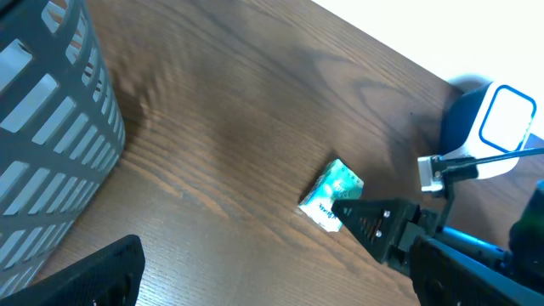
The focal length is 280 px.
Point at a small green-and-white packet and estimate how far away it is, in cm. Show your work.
Location: (331, 194)
Edge pixels: (315, 222), (352, 172)
Size in the image = sqrt((352 - 315)^2 + (222 - 172)^2) = 62 px
Actual size ≈ 7.6 cm
Distance = focal length * actual size / size in the image = 280 * 7.6 / 62 = 34.3 cm
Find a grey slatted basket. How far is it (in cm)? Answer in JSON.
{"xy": [42, 127], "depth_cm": 17.3}
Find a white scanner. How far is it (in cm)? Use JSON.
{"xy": [503, 119], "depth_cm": 37.4}
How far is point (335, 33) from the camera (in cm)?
43.0
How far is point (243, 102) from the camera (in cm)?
36.4
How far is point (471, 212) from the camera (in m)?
0.418
